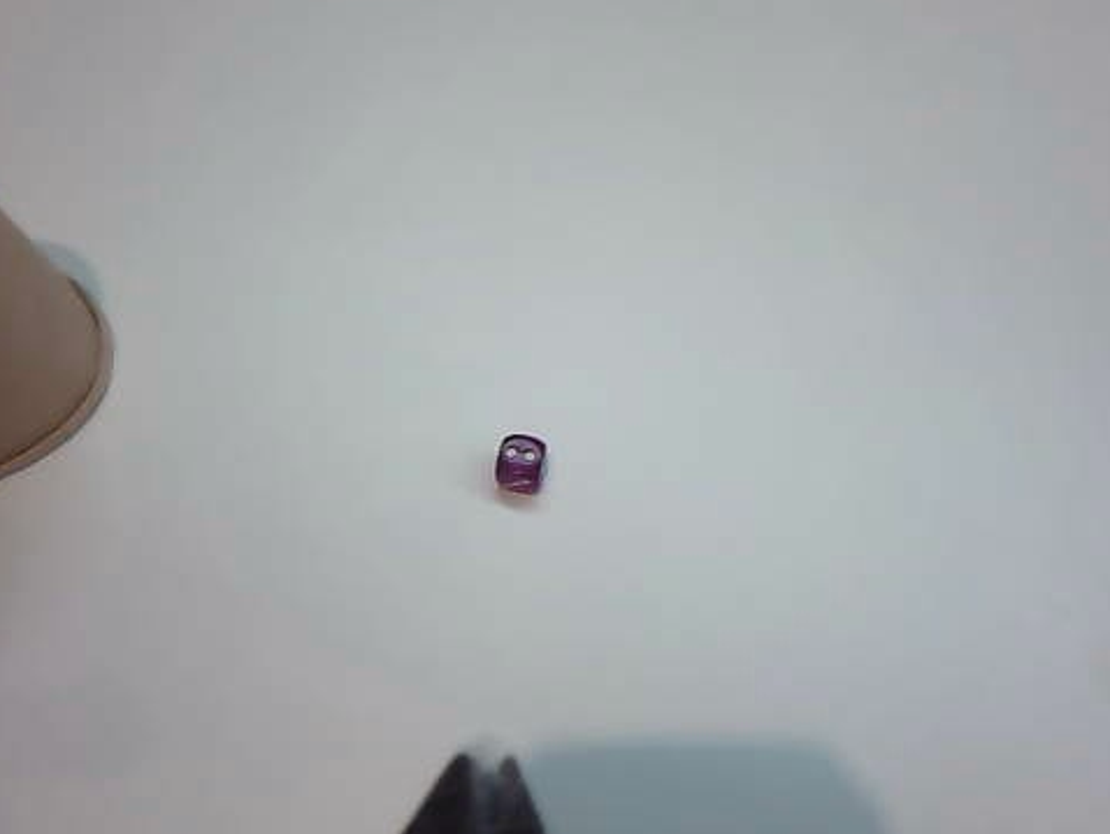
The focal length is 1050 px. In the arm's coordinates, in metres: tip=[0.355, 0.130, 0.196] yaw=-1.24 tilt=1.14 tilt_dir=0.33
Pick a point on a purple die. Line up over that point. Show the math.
Purple die: pixel (519, 456)
Going straight down, the gripper lands: below the image
Error right in the image ≈ -0.008 m
Error up in the image ≈ 0.106 m
Image right, in the arm's axes = (cos(yaw), sin(yaw)) = (cos(-1.24), sin(-1.24)) = (0.325, -0.946)
Image up, in the arm's axes = (-sin(yaw), cos(yaw)) = (0.946, 0.325)
Move = error right × image right + error up × image up = -0.008 × (0.325, -0.946) + 0.106 × (0.946, 0.325) = (0.098, 0.042) m
Goal = tip + move = (0.355, 0.130) + (0.098, 0.042) = (0.453, 0.172) m
Distance to move = √(0.098² + 0.042²) = 0.107 m
Already lined up (within 0.02 m)? 0.107 ≥ 0.02, so no
